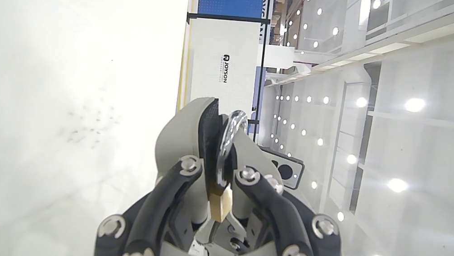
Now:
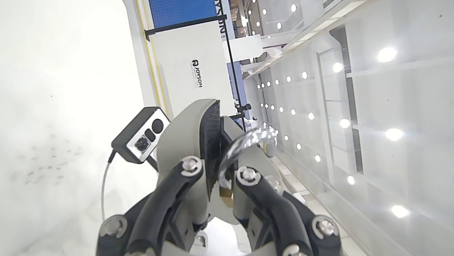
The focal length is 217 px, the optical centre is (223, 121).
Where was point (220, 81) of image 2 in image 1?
[245, 83]
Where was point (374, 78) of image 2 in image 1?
[395, 124]
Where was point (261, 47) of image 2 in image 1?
[292, 60]
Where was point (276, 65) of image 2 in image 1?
[301, 82]
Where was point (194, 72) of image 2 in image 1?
[222, 66]
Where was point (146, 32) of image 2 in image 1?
[188, 15]
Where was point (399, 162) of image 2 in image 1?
[394, 213]
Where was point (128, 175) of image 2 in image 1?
[148, 154]
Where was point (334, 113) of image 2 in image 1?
[344, 146]
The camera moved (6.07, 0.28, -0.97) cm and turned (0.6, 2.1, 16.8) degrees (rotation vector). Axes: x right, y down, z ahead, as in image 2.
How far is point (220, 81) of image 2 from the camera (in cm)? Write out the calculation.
In image 1: (245, 83)
Lens distortion: small
Corrected for the turn = (245, 83) rotated by (-0.6, -2.1, -16.8) degrees = (226, 82)
Shift in x = 226 − 220 = 6 px, too small to triangulate
Depth by eye ≈ 315.0 cm
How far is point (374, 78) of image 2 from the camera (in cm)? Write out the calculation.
In image 1: (395, 124)
Lens distortion: too large to triangulate
Depth by eye ≈ 416.1 cm
